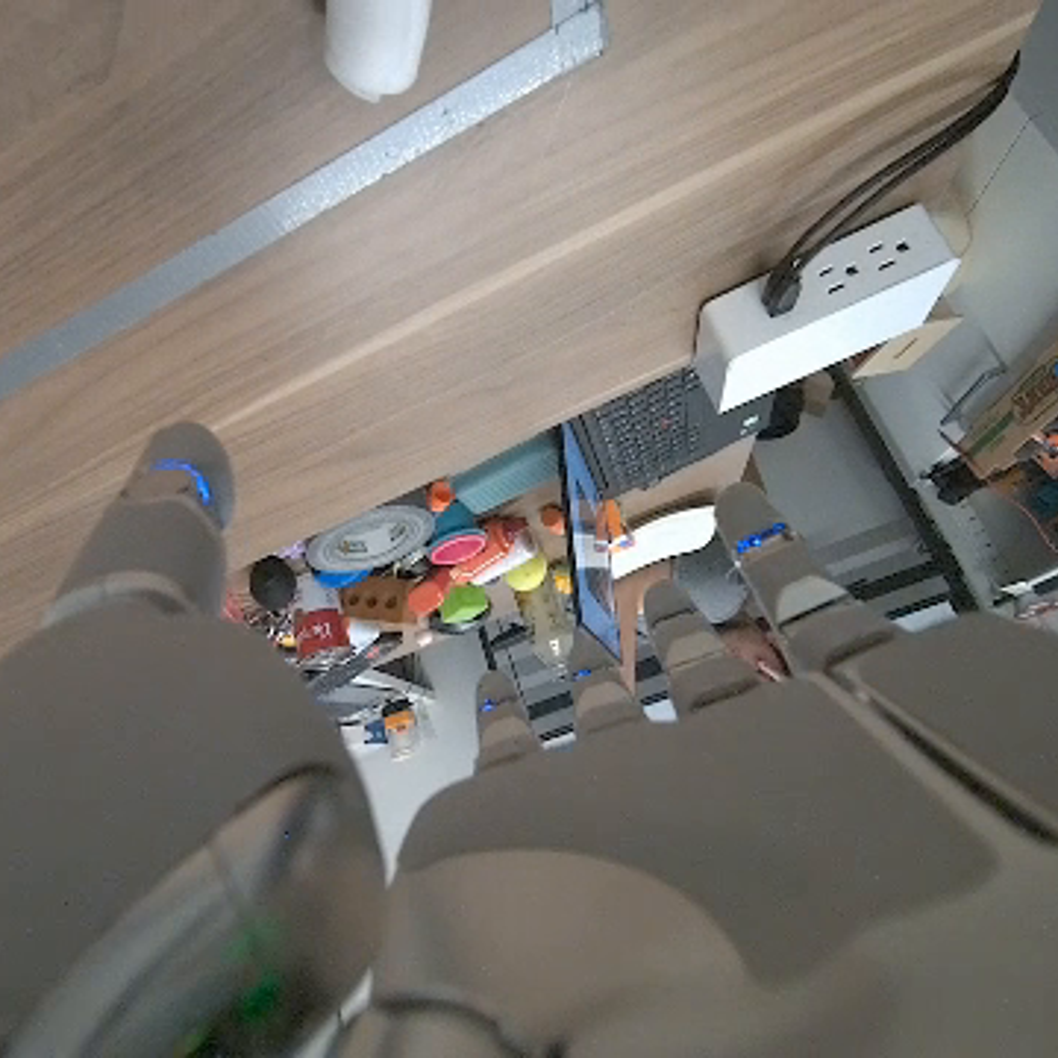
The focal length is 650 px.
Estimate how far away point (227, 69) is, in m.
0.231
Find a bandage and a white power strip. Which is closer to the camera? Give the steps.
Bandage: pixel (377, 45), depth ≈ 20.7 cm
White power strip: pixel (830, 295), depth ≈ 40.7 cm
Comparison: 20.7 < 40.7
Closer: bandage
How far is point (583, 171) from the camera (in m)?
0.314
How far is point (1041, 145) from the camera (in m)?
1.171
